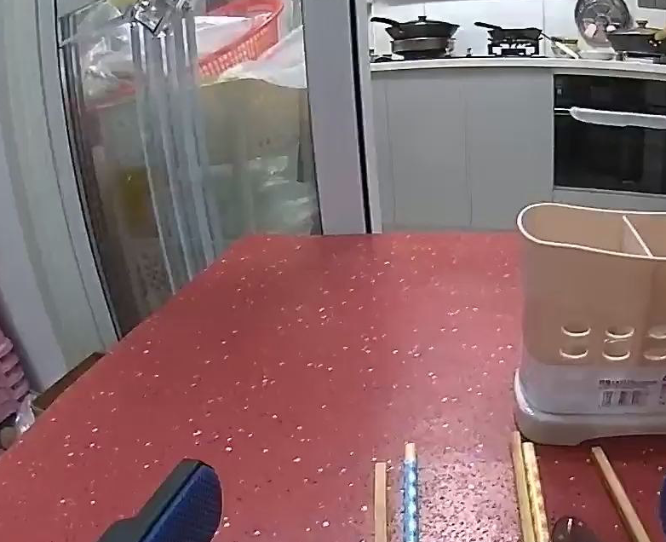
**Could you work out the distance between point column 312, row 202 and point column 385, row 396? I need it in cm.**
About 47.2 centimetres apart.

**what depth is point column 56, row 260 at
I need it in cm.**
I'd say 107.2 centimetres.

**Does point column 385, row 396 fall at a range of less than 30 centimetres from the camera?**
no

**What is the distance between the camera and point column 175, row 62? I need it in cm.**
Close to 80.8 centimetres.

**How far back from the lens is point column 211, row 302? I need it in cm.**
Close to 57.3 centimetres.

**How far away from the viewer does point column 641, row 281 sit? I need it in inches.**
Roughly 9.1 inches.

